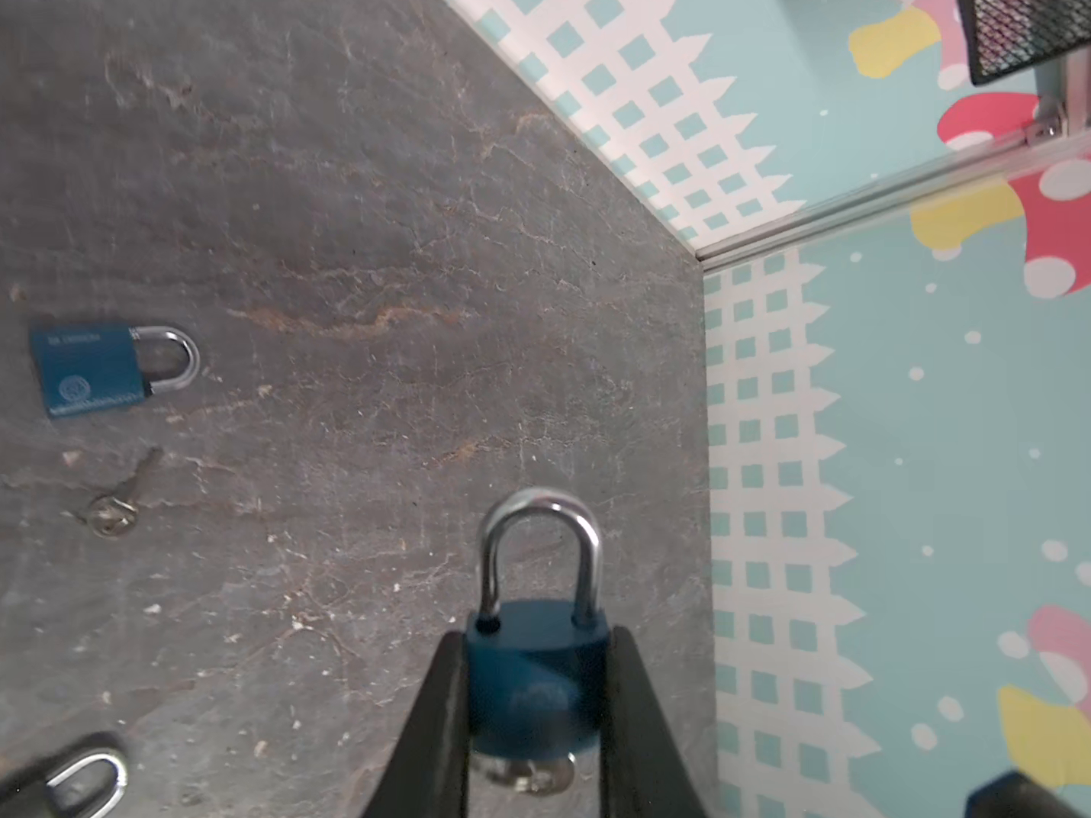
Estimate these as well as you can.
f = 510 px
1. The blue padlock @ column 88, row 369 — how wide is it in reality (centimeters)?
4 cm
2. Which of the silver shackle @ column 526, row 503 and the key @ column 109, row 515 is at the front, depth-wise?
the silver shackle
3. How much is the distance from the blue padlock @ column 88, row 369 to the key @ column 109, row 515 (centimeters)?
6 cm
